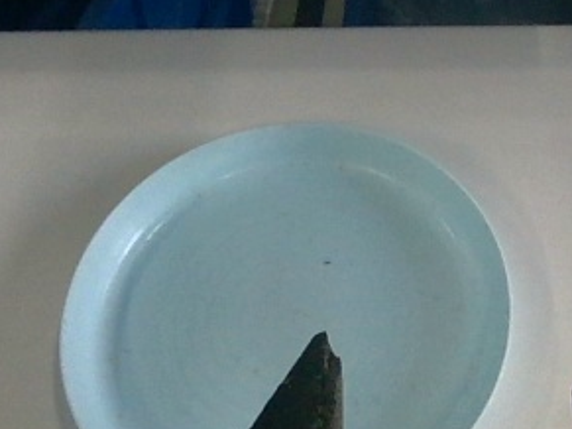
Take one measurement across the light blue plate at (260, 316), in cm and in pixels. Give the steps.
Physical size ≈ 18.3 cm
Edge pixels: (60, 345), (506, 281)
Size in the image = sqrt((506 - 60)^2 + (345 - 281)^2) = 451 px
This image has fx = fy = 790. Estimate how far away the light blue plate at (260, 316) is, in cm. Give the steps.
Depth = focal length * physical size / size in the image = 790 * 18.3 / 451 = 32.1 cm
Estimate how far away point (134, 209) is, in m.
0.35
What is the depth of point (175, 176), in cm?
36.4
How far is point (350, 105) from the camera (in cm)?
41.9
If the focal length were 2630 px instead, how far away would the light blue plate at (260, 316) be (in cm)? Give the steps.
Depth = focal length * physical size / size in the image = 2630 * 18.3 / 451 = 106.7 cm
